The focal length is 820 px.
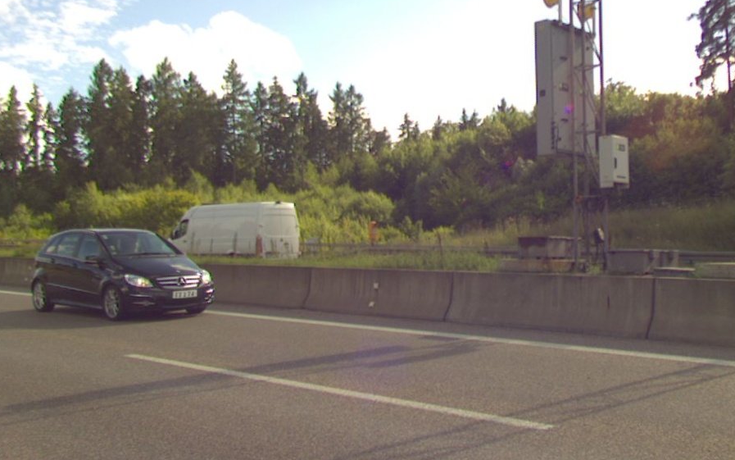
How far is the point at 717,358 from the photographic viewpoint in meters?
8.96

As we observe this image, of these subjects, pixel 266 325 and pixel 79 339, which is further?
pixel 266 325

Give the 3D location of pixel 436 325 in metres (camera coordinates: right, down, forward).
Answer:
(1.10, 1.45, 12.86)

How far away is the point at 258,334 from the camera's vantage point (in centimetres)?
1217

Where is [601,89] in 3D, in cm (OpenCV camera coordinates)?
(362, -210, 1234)

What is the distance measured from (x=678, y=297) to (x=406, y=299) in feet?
15.7

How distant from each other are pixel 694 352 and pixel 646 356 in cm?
67

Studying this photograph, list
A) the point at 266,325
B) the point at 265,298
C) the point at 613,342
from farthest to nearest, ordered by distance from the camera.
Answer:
1. the point at 265,298
2. the point at 266,325
3. the point at 613,342

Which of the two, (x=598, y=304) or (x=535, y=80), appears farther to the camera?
(x=535, y=80)

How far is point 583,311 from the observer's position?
1139 centimetres

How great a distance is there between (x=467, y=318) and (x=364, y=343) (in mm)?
2271

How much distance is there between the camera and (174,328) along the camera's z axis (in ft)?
44.0

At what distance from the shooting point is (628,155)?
12268mm

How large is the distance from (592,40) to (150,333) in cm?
816

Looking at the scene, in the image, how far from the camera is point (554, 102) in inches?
485

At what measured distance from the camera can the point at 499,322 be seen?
1220 cm

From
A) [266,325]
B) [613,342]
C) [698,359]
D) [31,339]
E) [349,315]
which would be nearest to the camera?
[698,359]

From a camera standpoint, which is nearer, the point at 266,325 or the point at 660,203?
the point at 266,325

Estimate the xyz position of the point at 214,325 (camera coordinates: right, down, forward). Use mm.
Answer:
(-2477, 1508, 13630)

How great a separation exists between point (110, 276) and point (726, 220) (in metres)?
26.8

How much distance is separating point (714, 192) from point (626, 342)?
33811 millimetres

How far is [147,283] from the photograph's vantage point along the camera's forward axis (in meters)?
15.7

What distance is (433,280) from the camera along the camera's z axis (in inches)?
527
